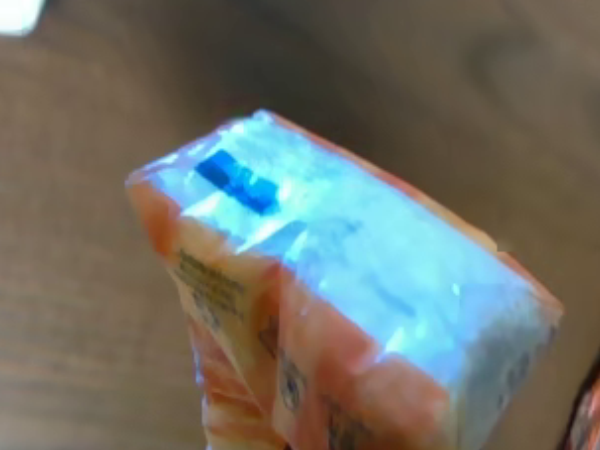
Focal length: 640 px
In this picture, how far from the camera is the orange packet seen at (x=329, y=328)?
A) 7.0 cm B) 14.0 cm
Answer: A)
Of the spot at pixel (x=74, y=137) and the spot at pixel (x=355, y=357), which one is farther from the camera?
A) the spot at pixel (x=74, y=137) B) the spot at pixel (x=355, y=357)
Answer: A)
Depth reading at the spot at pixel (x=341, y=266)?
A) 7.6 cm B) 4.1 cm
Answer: A)
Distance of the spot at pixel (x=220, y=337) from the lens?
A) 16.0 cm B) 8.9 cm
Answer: B)
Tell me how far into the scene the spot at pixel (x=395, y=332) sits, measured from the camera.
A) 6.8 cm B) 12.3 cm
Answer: A)
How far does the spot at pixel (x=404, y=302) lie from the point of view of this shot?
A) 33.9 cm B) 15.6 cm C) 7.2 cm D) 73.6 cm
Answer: C)
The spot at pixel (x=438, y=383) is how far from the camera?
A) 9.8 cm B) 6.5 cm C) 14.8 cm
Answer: B)
